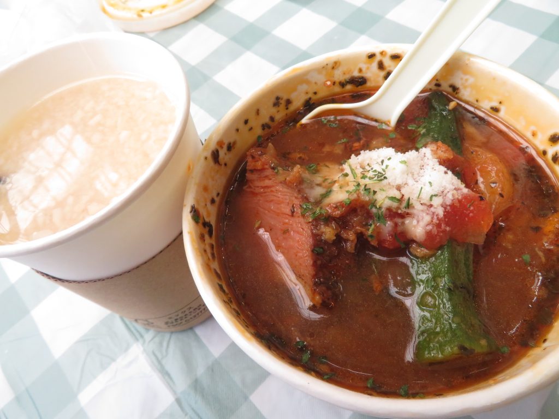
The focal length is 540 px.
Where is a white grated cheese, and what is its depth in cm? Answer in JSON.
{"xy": [399, 185], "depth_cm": 16.0}
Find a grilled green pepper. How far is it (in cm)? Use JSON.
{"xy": [444, 270], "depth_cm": 15.5}
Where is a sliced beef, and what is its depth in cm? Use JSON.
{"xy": [283, 217], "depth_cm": 17.1}
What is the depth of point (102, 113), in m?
0.18
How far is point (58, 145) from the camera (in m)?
0.17
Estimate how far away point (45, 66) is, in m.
0.18
